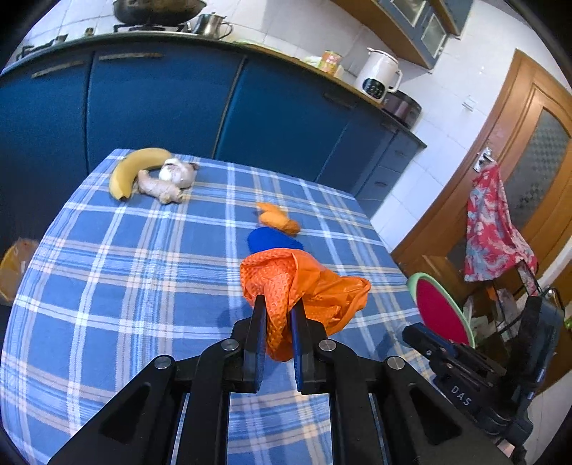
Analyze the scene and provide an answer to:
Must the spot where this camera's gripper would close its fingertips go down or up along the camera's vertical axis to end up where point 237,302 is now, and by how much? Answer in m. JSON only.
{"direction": "down", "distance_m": 0.023}

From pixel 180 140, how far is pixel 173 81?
17.1 cm

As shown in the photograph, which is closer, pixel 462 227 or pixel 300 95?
pixel 300 95

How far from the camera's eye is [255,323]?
0.288ft

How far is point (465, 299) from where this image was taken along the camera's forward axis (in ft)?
2.772

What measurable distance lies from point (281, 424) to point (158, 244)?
22.1 centimetres

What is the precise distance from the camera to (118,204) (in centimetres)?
23.4

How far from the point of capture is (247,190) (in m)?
0.357

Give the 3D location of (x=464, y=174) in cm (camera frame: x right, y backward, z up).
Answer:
(108.6, -91.4, 41.1)

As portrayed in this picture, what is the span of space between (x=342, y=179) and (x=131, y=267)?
1.001m

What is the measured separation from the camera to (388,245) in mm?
1479

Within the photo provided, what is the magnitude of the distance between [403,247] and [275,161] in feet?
3.655

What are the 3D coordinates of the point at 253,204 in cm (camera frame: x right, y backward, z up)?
(-4.3, -33.8, 6.3)

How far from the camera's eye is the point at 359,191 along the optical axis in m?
1.172

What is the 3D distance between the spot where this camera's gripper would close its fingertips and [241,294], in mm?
102

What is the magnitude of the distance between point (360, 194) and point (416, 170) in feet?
1.574

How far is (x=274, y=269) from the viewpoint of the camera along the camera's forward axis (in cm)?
12.8

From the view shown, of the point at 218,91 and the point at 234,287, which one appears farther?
the point at 218,91

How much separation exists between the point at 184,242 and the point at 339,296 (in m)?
0.186

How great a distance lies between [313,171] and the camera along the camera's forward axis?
2.848ft

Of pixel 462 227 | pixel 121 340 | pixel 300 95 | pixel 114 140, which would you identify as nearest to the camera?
pixel 121 340

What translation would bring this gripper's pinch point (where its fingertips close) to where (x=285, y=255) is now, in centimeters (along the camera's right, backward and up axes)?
(0.3, -0.1, 2.8)

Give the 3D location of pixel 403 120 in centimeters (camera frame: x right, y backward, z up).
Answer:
(74.8, -104.0, 75.6)

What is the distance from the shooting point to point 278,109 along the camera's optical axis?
1.881 ft

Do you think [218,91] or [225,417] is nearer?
[225,417]

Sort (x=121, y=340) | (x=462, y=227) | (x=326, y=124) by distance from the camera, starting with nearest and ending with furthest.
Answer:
1. (x=121, y=340)
2. (x=326, y=124)
3. (x=462, y=227)

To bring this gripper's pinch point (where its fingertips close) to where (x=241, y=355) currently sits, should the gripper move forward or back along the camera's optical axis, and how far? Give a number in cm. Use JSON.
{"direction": "back", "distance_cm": 5.7}
